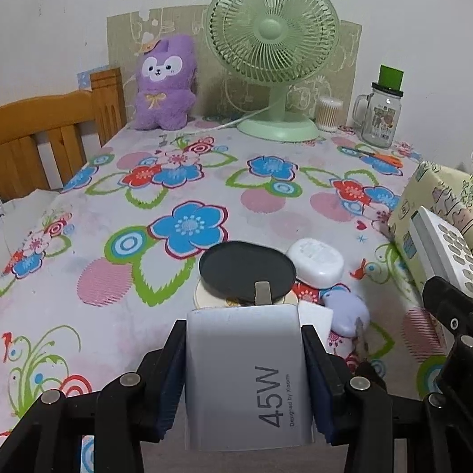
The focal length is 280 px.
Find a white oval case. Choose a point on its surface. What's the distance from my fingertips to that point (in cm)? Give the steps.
Where the fingertips would meet: pixel (242, 329), depth: about 13.1 cm
White oval case: pixel (316, 261), depth: about 22.4 cm
Ahead = object depth - fingertip depth = 22.4 - 13.1 = 9.3 cm
Right of the fingertips: about 6.1 cm
Down from the fingertips: about -3.1 cm
Distance = sqrt(ahead^2 + right^2 + down^2) = sqrt(9.3^2 + 6.1^2 + (-3.1)^2) = 11.5 cm
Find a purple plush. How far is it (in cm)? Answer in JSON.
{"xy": [164, 84], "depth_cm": 45.4}
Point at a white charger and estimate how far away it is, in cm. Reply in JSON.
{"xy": [249, 375], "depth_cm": 9.0}
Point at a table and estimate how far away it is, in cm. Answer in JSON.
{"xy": [68, 301], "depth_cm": 20.5}
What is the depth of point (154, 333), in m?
0.192
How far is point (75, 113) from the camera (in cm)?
52.0
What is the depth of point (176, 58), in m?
0.445
